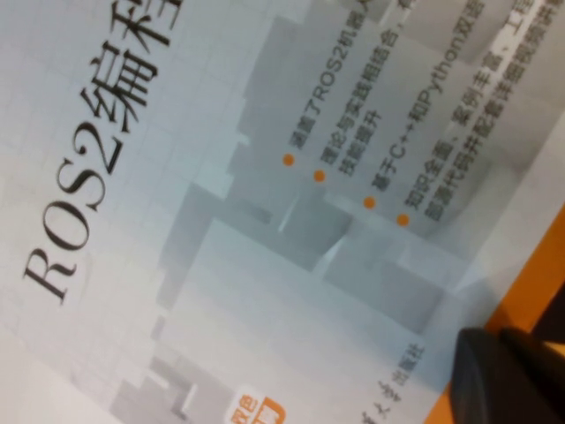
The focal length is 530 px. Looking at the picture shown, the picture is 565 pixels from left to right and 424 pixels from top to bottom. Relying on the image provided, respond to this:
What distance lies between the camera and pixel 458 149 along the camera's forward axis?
0.380 ft

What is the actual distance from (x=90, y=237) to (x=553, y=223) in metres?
0.115

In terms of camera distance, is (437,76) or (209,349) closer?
(437,76)

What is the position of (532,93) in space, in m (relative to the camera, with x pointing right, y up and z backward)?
(0.051, 0.027, -0.110)

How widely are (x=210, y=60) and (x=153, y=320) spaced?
0.229 ft

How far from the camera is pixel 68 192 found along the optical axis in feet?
0.487

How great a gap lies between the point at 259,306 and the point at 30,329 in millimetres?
74

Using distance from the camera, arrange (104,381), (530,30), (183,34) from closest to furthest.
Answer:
(530,30)
(183,34)
(104,381)

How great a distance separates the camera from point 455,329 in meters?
0.121

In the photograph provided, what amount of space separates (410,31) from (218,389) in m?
0.100

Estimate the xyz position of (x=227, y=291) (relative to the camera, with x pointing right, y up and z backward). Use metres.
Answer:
(-0.014, -0.017, -0.137)

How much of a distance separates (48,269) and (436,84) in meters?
0.115

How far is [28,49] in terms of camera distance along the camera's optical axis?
0.482ft

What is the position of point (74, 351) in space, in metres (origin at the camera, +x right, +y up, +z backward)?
(-0.059, -0.037, -0.156)

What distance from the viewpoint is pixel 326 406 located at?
0.133 metres

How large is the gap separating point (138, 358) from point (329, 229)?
0.066 m

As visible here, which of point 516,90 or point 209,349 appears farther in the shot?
point 209,349

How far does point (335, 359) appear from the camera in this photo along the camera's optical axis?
0.130 m

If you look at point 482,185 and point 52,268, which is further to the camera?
point 52,268

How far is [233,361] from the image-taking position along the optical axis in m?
0.139

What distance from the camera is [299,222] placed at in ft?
0.422

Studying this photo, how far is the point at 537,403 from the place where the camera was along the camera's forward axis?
0.084m

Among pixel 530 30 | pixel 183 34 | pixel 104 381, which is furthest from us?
pixel 104 381
